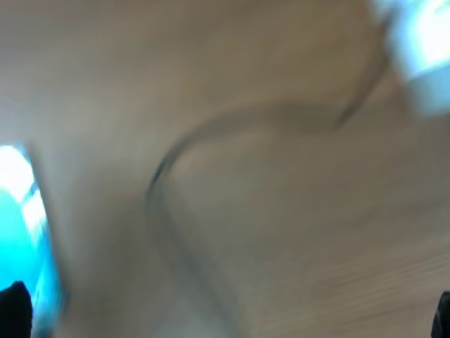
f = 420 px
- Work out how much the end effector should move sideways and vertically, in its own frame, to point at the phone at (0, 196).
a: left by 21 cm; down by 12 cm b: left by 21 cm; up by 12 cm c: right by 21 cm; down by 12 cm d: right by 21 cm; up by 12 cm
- a
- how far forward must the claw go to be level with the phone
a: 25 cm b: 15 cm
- a
